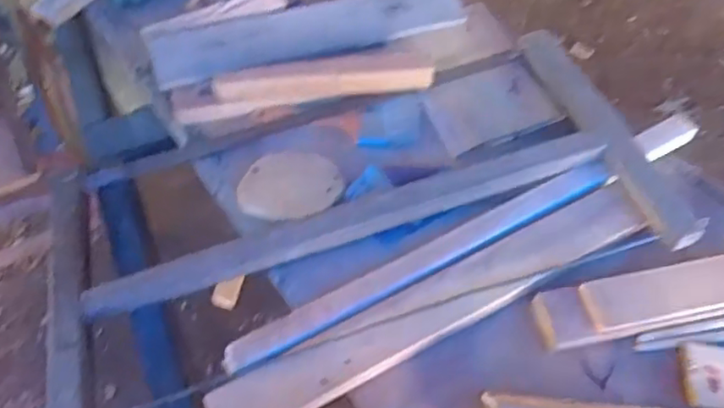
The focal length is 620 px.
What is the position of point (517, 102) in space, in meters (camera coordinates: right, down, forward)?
(0.173, -0.113, 0.692)

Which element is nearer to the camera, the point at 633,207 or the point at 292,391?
the point at 292,391

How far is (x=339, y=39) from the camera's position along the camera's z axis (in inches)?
28.97

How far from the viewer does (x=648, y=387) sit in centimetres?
54.4

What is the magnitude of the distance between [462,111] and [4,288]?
117.7 cm

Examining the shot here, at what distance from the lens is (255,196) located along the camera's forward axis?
0.63 m

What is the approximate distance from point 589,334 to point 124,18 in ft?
2.25

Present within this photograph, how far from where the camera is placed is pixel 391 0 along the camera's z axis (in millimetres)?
751

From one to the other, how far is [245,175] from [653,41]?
54.72 inches

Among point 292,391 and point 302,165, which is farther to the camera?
point 302,165

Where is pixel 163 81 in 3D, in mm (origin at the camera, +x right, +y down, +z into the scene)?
(-229, -141, 705)

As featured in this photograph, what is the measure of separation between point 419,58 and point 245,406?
1.428 ft

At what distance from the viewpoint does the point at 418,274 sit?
0.58m

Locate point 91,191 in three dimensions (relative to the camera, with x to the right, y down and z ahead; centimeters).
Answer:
(-29.5, -1.3, 66.6)

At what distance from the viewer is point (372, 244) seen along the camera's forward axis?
0.61 m

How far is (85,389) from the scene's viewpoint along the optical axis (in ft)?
1.73

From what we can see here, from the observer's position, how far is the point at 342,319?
1.844ft

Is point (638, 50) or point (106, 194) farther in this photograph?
point (638, 50)

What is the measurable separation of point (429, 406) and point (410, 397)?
1.7 centimetres

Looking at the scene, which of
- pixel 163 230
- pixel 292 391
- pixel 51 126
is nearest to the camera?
pixel 292 391

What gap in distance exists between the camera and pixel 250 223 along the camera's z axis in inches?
24.35

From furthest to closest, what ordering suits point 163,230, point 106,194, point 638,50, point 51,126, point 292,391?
point 638,50 → point 163,230 → point 51,126 → point 106,194 → point 292,391

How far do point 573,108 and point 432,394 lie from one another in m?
0.34
